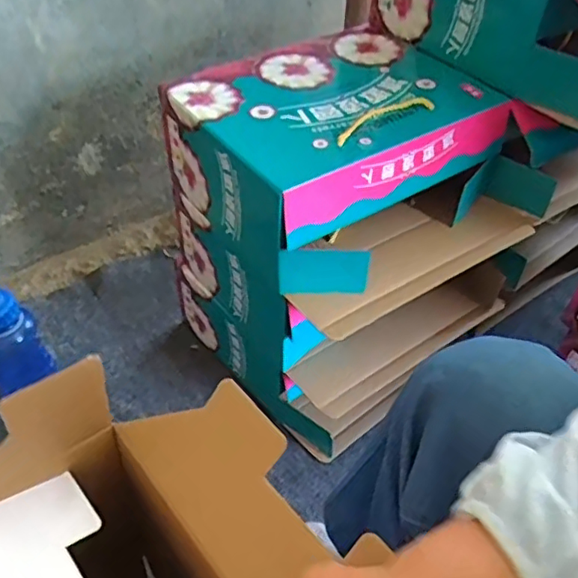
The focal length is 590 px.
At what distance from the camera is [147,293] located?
1.040 m

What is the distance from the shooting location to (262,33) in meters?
1.027

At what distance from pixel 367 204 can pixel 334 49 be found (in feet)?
0.826

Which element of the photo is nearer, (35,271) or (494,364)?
(494,364)

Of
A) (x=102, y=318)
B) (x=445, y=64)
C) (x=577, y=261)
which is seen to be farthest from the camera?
(x=577, y=261)

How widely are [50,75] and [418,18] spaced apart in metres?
0.517

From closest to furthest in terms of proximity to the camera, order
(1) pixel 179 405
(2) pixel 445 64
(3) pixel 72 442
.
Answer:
1. (3) pixel 72 442
2. (2) pixel 445 64
3. (1) pixel 179 405

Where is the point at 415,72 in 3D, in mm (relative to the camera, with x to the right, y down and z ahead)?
(162, -277, 761)

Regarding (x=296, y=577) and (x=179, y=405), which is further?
(x=179, y=405)

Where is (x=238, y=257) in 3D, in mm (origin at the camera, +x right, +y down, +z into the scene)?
(-61, -37, 714)

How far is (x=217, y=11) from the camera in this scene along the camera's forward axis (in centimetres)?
95.1

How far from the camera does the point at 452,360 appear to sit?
37.8 centimetres

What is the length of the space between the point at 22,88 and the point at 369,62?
0.483m

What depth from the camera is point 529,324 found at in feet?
3.415

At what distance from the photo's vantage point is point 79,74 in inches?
34.66

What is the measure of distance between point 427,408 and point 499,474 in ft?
0.296

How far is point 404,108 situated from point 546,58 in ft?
0.551

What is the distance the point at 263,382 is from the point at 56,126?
0.501 metres

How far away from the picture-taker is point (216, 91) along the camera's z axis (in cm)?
67.8

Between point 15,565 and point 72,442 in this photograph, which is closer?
point 15,565

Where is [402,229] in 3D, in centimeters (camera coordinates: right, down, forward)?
(14.6, -7.7, 76.7)

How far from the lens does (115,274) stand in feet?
3.458

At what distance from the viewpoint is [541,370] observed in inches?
13.80
